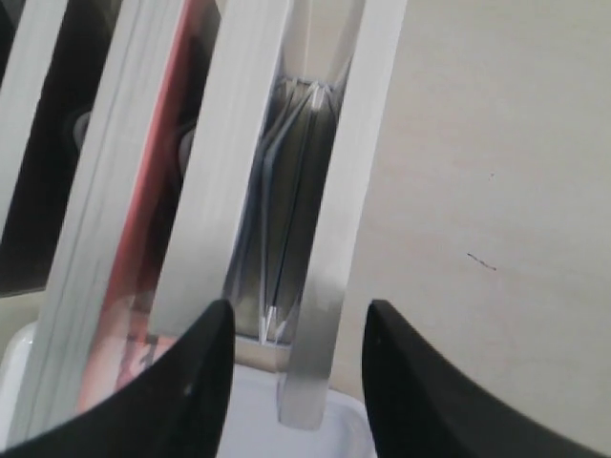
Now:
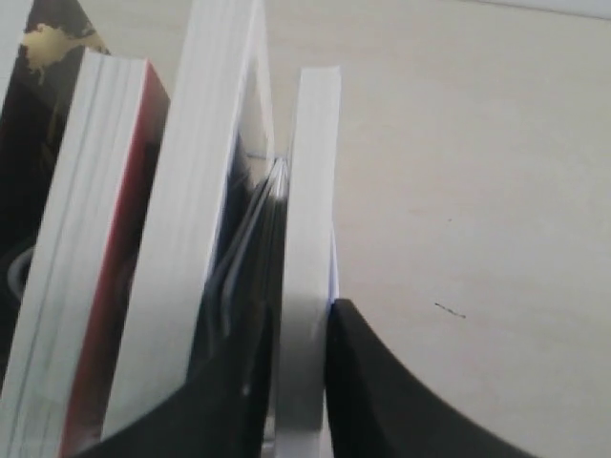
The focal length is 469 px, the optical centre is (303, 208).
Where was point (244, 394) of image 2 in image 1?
on the gripper
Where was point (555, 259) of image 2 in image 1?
[593, 222]
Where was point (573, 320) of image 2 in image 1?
[602, 283]
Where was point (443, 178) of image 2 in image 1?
[490, 132]
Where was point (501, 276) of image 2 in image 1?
[536, 233]
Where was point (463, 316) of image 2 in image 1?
[493, 268]
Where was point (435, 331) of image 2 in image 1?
[464, 279]
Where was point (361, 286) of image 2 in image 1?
[396, 230]
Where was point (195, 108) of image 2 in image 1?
[282, 13]
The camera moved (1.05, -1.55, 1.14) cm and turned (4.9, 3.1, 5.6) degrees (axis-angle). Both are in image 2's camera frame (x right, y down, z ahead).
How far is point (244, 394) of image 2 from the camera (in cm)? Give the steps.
Match in image 1: it moves with the camera, so can't triangulate
Depth ≈ 7.6 cm
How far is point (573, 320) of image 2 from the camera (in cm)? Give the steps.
Match in image 1: (602, 283)
Lens distortion: small
Without the rotation = (602, 283) rotated by (-4.9, -3.1, -5.6) degrees = (579, 294)
Disparity in y = 294 - 320 = -26 px
Pixels from centre = 294 - 208 = 86 px
Depth = (focal length · move down - pixels from centre · move ahead) / disparity = (469 · (-1.55) - 86 · 1.14) / (-26) = (-726.95 - 98.04) / (-26) = -824.99 / (-26) = 31.7 cm
